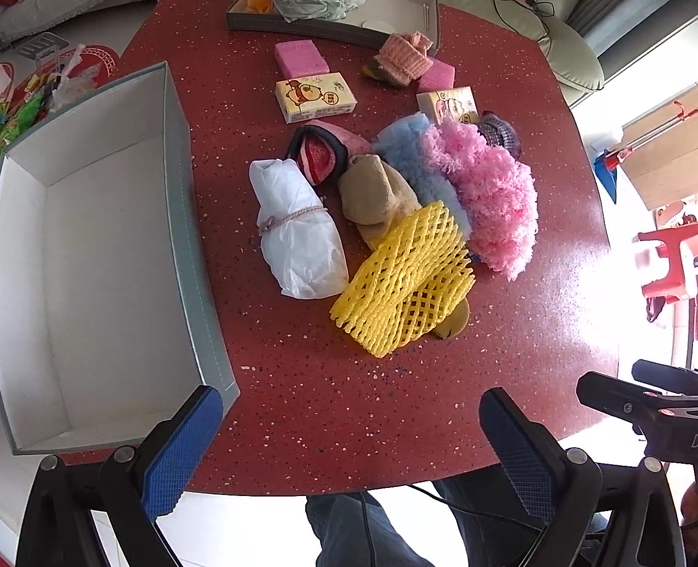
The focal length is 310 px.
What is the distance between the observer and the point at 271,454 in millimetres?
241

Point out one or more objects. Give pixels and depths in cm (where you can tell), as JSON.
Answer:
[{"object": "yellow foam net", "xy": [405, 283]}, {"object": "empty grey box", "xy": [95, 268], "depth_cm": 23.0}, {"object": "duster", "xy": [490, 197], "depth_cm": 24.5}, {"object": "worktop", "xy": [347, 399], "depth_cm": 26.2}, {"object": "table", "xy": [397, 409], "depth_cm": 26.9}]

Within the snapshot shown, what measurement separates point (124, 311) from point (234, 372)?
0.121 m

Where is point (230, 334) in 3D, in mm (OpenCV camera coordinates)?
(-102, 43, 253)

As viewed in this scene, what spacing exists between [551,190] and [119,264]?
0.526 m

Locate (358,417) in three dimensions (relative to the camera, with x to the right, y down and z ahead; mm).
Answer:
(9, 120, 261)

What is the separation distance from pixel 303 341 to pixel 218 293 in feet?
0.282

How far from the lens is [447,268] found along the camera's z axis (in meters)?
0.258

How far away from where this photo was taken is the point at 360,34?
31.0 cm

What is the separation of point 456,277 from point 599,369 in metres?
0.307

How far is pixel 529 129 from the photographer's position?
1.210ft

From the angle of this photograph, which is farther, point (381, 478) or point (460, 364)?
point (460, 364)

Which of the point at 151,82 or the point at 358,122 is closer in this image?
the point at 151,82

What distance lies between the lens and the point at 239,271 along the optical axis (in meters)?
0.262

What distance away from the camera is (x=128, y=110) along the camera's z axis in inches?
7.72

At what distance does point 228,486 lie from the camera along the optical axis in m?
0.227

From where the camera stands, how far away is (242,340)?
25.4cm

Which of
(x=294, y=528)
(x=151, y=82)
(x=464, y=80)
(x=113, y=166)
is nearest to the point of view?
(x=151, y=82)
